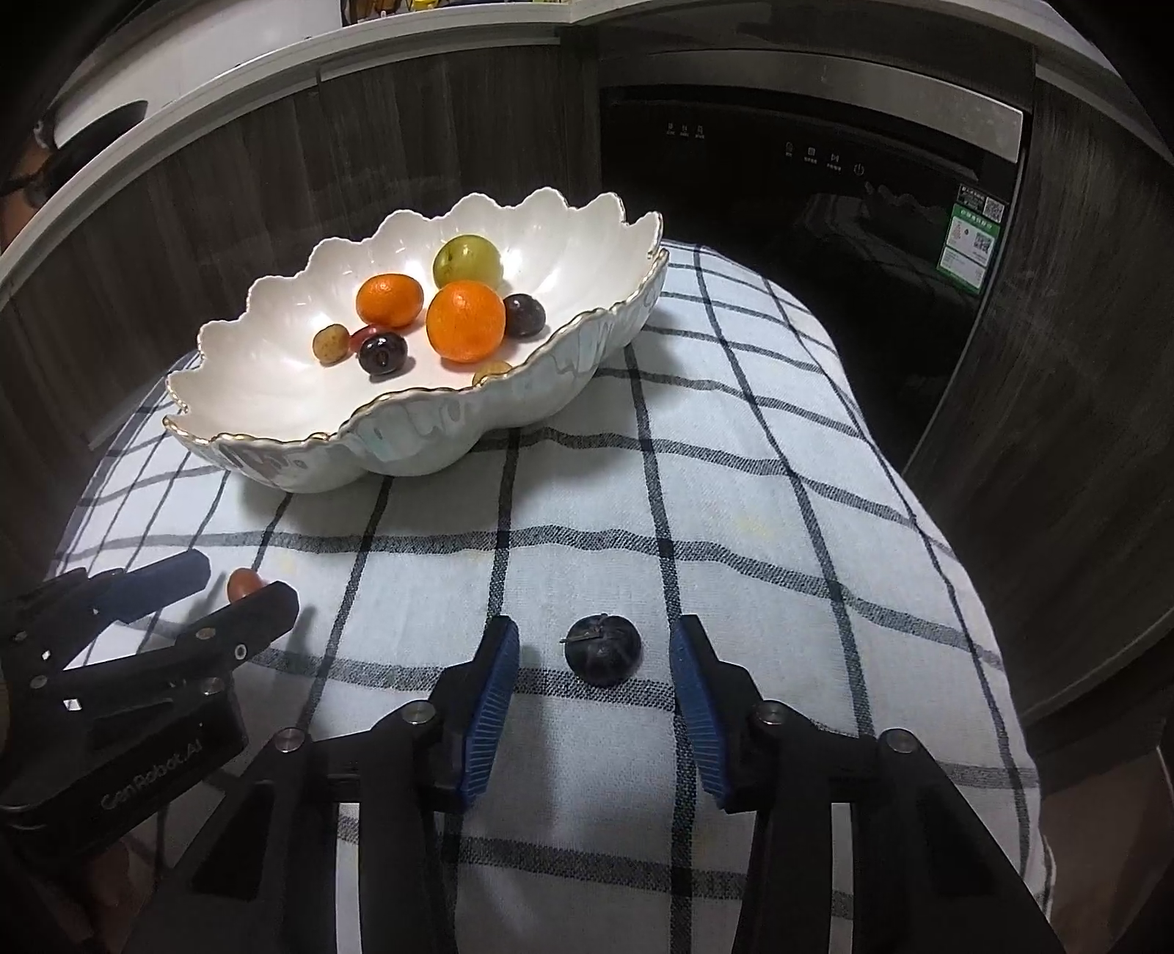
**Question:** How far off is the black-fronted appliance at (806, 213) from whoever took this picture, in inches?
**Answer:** 13.8 inches.

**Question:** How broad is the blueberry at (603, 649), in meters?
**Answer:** 0.023 meters.

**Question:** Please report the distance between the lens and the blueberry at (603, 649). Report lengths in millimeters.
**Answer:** 123 millimeters.

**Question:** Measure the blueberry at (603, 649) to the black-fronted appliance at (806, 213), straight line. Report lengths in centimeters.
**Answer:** 46.2 centimeters.

